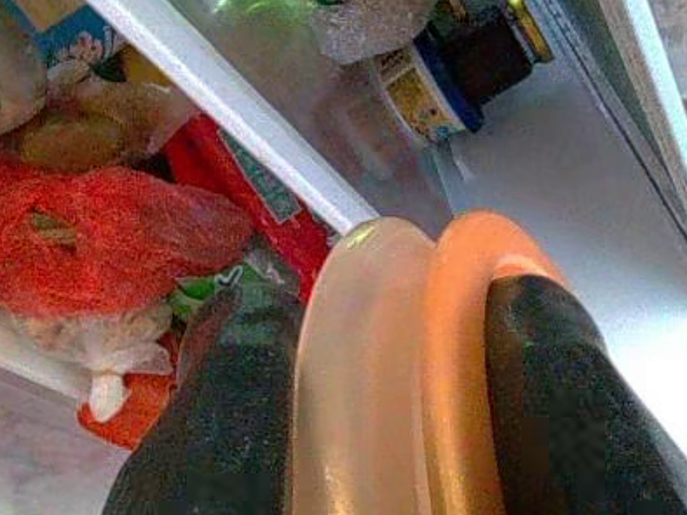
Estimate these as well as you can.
depth of pixel x=103, y=327
A) 12cm B) 18cm C) 26cm D) 39cm
D) 39cm
depth of pixel x=532, y=58
A) 251cm B) 60cm C) 122cm D) 29cm
B) 60cm
depth of pixel x=297, y=233
A) 65cm B) 43cm
B) 43cm
